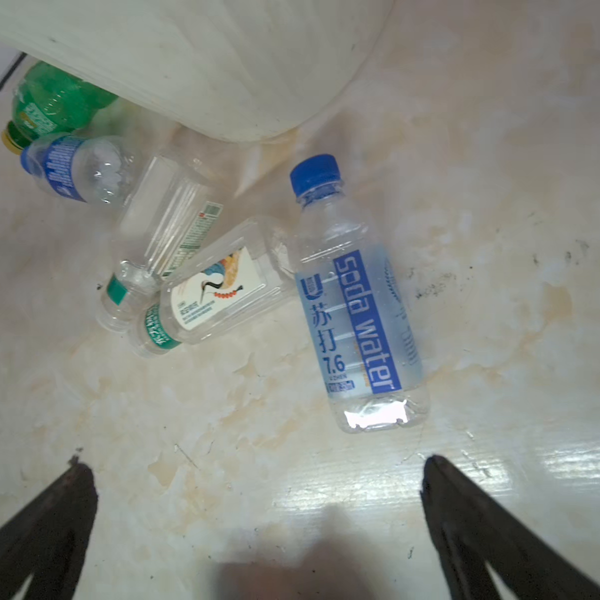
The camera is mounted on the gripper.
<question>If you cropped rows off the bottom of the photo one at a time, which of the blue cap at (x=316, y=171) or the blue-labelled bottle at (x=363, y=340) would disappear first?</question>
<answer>the blue-labelled bottle</answer>
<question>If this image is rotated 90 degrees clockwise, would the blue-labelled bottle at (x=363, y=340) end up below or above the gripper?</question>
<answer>below</answer>
